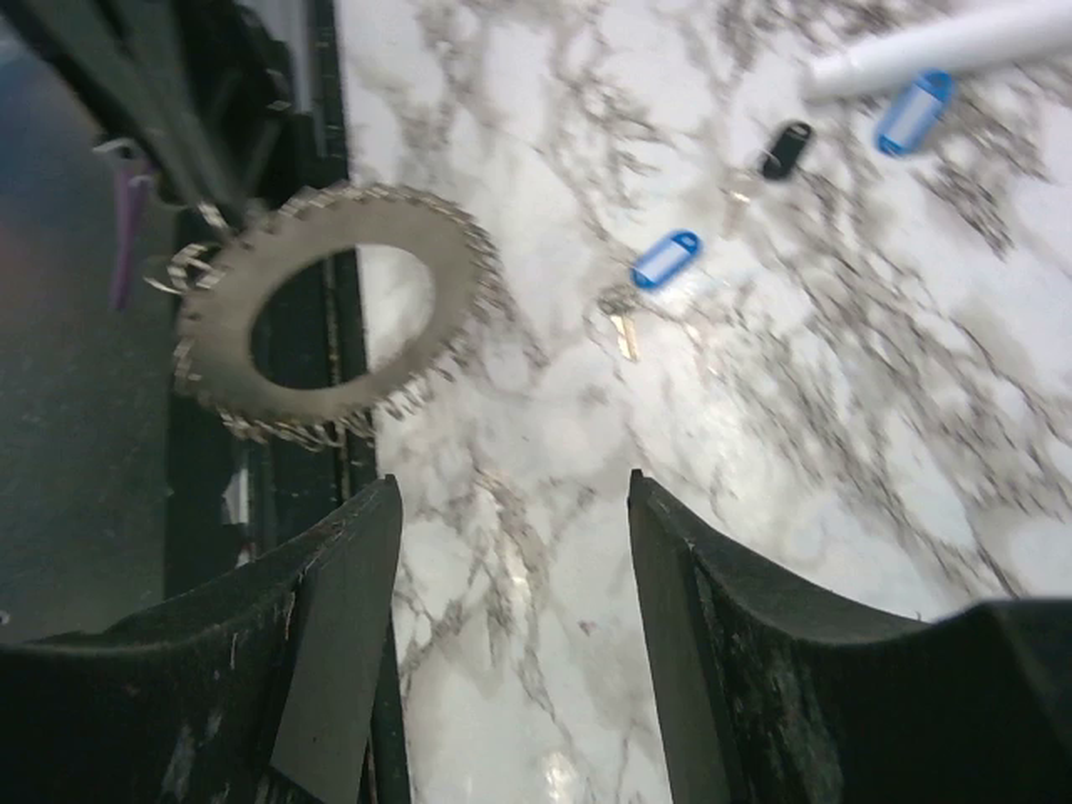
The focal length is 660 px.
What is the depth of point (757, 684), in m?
0.06
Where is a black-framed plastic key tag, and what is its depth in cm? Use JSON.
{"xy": [783, 154], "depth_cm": 40.7}
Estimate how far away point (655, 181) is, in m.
0.43
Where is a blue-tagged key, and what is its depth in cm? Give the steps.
Position in the image: (664, 260)
Edges: (635, 284), (695, 235)
Apparent size = sqrt((695 - 635)^2 + (284 - 235)^2) = 77 px
Physical size ≈ 4.9 cm
Distance from the camera = focal length * physical size / apparent size = 660 * 4.9 / 77 = 42.0 cm
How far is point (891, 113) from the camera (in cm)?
39.6
